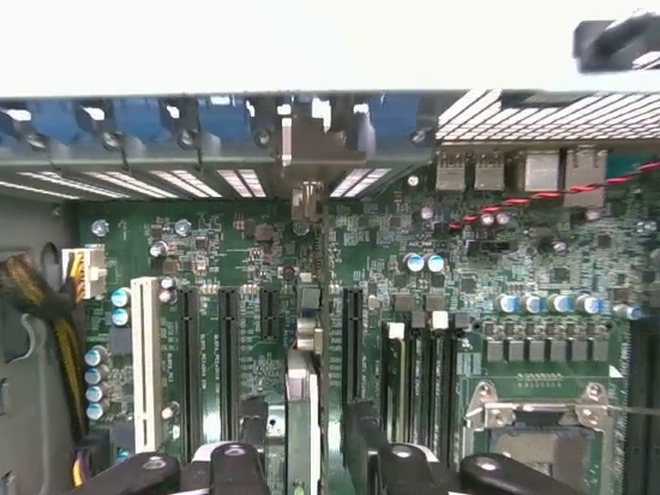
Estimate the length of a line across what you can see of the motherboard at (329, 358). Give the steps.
Actual span: about 27.3 cm
Opposite edges: (89, 385), (629, 326)
Apparent span = sqrt((629 - 89)^2 + (385 - 326)^2) = 543 px
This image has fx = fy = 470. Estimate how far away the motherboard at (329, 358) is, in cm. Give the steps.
Depth = focal length * actual span / apparent span = 470 * 27.3 / 543 = 23.6 cm
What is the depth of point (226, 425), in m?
0.239
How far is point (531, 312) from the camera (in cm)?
23.3
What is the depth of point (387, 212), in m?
0.233
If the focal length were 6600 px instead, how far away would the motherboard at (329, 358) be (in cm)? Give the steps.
Depth = focal length * actual span / apparent span = 6600 * 27.3 / 543 = 331.8 cm
